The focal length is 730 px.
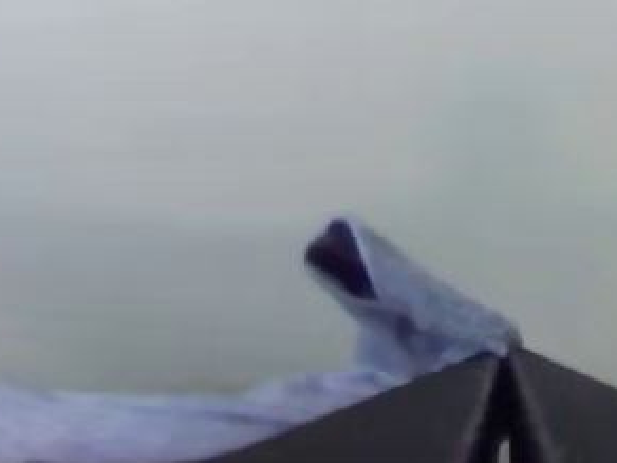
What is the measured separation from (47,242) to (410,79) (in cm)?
32.9

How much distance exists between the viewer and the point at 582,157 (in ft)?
1.438

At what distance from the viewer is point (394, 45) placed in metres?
0.426

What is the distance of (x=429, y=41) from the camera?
1.377 feet

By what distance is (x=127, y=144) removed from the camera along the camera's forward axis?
0.507m

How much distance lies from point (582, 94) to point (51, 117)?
37.0 centimetres

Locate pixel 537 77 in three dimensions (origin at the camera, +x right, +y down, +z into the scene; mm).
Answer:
(137, -94, 416)

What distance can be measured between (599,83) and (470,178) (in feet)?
0.344

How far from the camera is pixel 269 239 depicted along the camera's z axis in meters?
0.525

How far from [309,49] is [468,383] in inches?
15.00

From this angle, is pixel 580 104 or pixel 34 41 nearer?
pixel 580 104

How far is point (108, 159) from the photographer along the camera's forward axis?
51.7cm

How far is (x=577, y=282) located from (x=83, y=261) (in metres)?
0.386

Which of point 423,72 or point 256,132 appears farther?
point 256,132

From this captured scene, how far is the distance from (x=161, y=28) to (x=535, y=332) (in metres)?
0.344

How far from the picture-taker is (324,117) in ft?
1.519

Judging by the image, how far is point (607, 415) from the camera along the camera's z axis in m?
0.064

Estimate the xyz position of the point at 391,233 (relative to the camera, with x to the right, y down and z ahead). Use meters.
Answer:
(0.058, 0.001, 0.500)

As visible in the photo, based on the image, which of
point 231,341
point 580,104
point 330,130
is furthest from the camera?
point 231,341

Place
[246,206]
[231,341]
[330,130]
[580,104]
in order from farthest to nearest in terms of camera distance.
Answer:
[231,341]
[246,206]
[330,130]
[580,104]

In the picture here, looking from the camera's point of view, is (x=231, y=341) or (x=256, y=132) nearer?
(x=256, y=132)

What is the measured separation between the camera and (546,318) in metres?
0.514

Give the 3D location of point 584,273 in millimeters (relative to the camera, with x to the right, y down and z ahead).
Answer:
(193, 31, 486)
